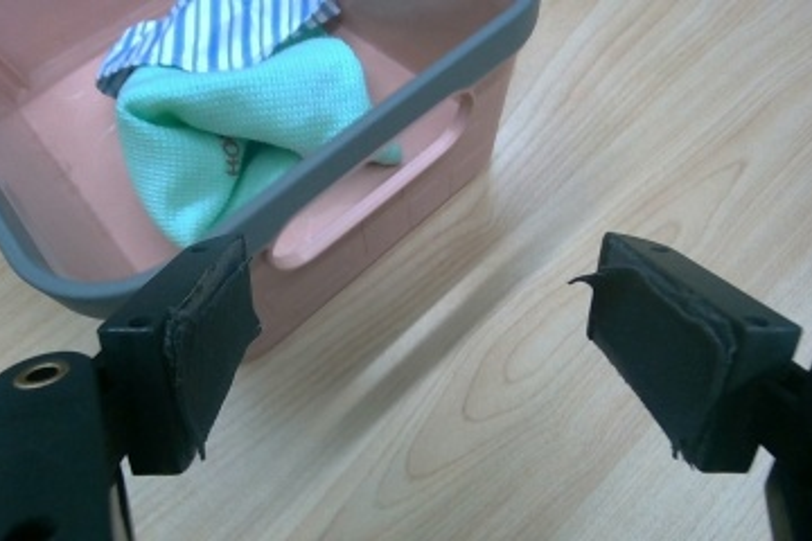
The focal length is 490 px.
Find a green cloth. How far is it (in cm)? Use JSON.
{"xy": [219, 129], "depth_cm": 20.3}
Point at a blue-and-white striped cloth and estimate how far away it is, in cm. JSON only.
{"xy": [217, 34], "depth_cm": 23.1}
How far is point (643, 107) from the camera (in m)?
0.243
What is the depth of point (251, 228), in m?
0.131
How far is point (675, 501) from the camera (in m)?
0.165
